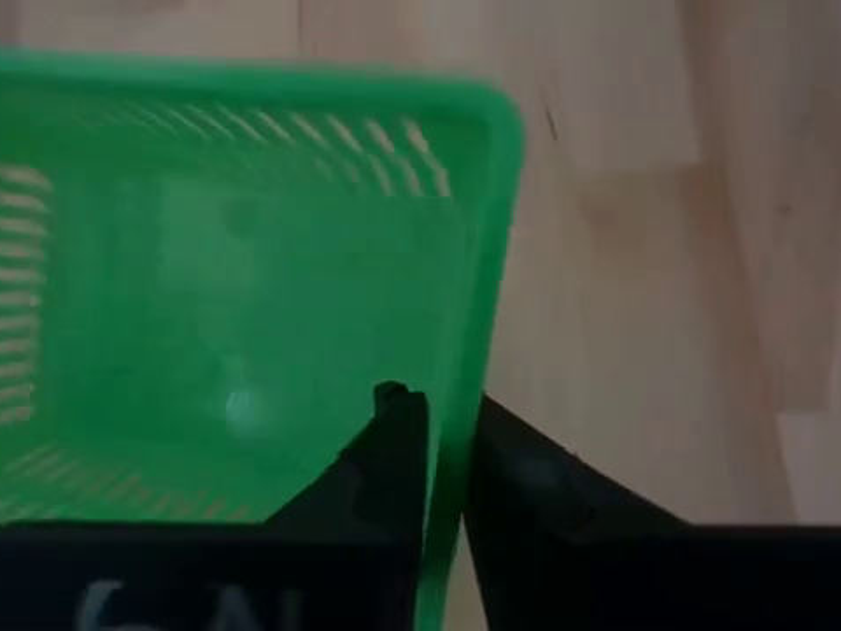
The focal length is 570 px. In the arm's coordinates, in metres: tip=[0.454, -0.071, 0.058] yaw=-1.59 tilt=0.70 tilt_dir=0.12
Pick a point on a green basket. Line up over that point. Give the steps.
Green basket: pixel (167, 246)
Spot straight below the gripper: (459, 457)
Offset right in the image ≈ -0.086 m
Offset up in the image ≈ 0.061 m
Image right, in the arm's axes = (cos(yaw), sin(yaw)) = (cos(-1.59), sin(-1.59)) = (-0.019, -1.000)
Image up, in the arm's axes = (-sin(yaw), cos(yaw)) = (1.000, -0.019)
Move = offset right × image right + offset up × image up = -0.086 × (-0.019, -1.000) + 0.061 × (1.000, -0.019) = (0.063, 0.085) m
Goal = tip + move = (0.454, -0.071) + (0.063, 0.085) = (0.517, 0.014) m
Distance to move = √(0.063² + 0.085²) = 0.106 m
Lined up before moving (within 0.02 m)? 0.106 ≥ 0.02, so no
